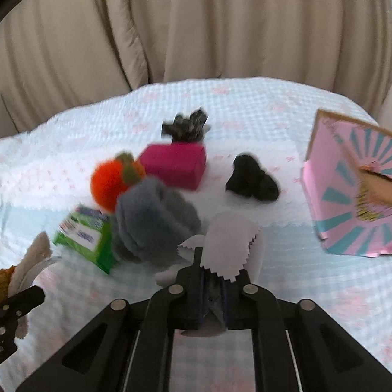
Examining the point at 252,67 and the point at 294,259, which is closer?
the point at 294,259

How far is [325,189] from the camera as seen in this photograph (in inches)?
7.27

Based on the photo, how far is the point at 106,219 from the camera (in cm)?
19.0

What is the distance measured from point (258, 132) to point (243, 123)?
0.140ft

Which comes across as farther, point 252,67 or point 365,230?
point 252,67

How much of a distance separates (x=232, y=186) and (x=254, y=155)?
8.8 cm

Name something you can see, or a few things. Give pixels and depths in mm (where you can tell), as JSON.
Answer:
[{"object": "grey plush", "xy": [153, 217], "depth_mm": 157}, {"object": "green packet", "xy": [87, 238], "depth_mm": 176}, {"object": "orange plush", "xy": [107, 184], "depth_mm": 210}, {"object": "magenta block", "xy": [174, 165], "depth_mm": 234}, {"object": "thin grey cloth", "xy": [228, 238]}]

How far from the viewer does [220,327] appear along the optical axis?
3.62 inches

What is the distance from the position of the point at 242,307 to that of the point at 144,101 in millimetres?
538

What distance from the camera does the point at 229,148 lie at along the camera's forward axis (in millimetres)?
293

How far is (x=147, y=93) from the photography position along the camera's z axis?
1.566ft

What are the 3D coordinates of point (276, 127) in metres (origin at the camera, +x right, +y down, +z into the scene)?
(0.158, -0.139, 0.328)

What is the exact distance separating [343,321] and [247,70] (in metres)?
0.778

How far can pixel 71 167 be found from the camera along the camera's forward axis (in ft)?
1.062

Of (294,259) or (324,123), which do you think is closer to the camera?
(294,259)

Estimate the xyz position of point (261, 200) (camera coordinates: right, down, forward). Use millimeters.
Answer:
(81, 5, 218)

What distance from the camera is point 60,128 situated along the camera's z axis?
51.5 cm

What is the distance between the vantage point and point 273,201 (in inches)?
8.48
